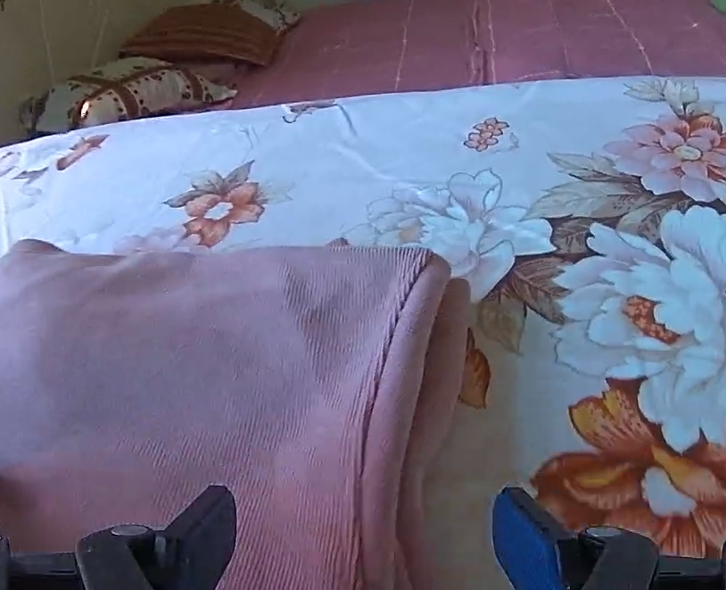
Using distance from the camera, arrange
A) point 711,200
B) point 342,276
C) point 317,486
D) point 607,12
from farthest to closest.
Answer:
1. point 607,12
2. point 711,200
3. point 342,276
4. point 317,486

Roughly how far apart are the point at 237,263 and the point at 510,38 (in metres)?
1.134

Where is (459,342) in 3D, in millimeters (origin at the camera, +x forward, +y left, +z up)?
(256, -37, -18)

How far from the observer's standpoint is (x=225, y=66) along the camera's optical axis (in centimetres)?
150.8

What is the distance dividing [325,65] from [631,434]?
1.380 m

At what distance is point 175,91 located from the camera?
50.72 inches

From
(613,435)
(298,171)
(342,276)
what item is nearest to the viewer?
(613,435)

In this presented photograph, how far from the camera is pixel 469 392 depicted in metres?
0.254

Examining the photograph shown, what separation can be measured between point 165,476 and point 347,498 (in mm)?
68

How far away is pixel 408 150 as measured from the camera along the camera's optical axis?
0.406 meters

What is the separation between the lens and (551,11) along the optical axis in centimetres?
134.4

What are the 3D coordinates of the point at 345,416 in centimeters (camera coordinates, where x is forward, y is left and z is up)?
(20.8, 0.6, -3.8)

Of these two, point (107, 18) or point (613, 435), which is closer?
point (613, 435)

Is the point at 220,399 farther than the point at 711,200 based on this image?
No

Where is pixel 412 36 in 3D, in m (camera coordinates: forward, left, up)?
(1.518, -0.117, 0.624)

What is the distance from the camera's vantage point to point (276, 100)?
1335 millimetres

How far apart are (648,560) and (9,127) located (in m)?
1.457

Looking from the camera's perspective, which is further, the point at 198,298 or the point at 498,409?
the point at 198,298

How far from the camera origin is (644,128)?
1.236ft

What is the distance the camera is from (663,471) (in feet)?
0.680

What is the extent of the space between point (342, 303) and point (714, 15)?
1.356 m

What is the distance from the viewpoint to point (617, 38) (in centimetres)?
114.6

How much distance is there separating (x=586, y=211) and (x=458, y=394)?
13.2 cm
